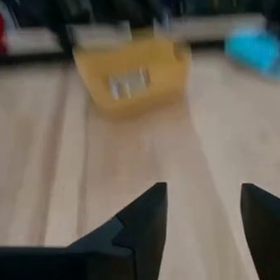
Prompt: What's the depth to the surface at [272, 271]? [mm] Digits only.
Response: 73

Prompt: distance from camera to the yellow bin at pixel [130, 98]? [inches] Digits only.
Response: 18.5

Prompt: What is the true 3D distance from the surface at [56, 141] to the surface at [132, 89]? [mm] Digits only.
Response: 151

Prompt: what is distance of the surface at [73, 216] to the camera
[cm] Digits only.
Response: 35.7

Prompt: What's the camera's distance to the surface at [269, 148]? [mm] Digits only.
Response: 396

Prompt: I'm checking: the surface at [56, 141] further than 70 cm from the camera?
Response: No

